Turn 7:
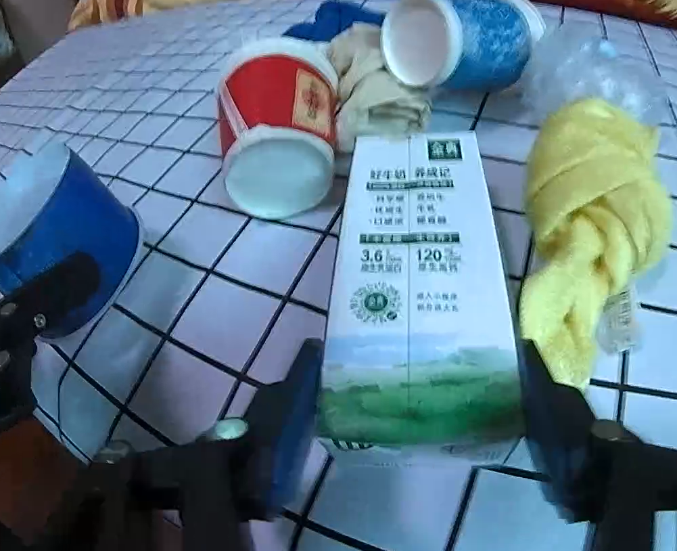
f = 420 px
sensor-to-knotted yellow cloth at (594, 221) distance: 12.3 centimeters
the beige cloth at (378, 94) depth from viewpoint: 20.1 centimeters
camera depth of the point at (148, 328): 17.9 centimeters
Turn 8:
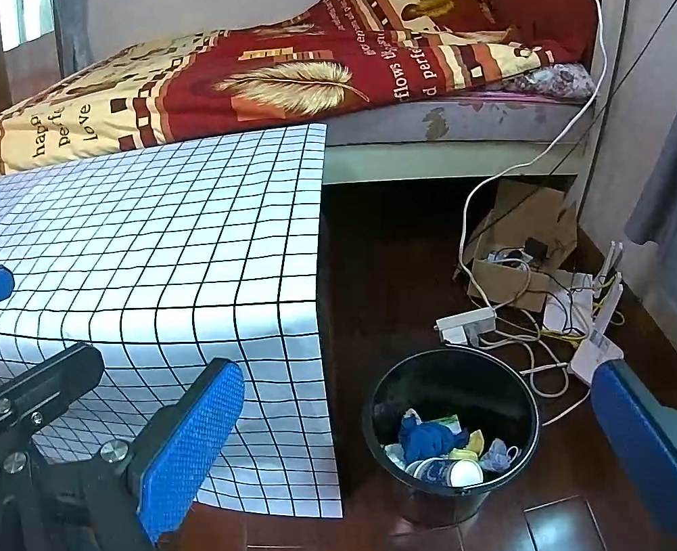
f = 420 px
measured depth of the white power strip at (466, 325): 87.9 centimeters
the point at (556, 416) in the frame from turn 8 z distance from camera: 72.1 centimeters
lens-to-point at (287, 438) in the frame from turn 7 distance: 8.2 centimeters
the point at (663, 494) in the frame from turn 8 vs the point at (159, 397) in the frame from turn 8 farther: the point at (159, 397) in the frame from turn 8
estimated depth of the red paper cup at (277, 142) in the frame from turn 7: 16.8 centimeters
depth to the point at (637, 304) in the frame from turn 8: 83.4 centimeters
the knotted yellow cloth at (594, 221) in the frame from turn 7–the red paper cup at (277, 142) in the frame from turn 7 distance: 12.9 centimeters
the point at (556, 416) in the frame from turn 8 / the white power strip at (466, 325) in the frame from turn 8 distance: 28.1 centimeters
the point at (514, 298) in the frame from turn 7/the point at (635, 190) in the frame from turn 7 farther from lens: the point at (514, 298) in the frame from turn 7
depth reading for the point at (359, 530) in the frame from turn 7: 11.3 centimeters
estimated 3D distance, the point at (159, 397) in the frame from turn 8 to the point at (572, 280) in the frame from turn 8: 99.2 centimeters
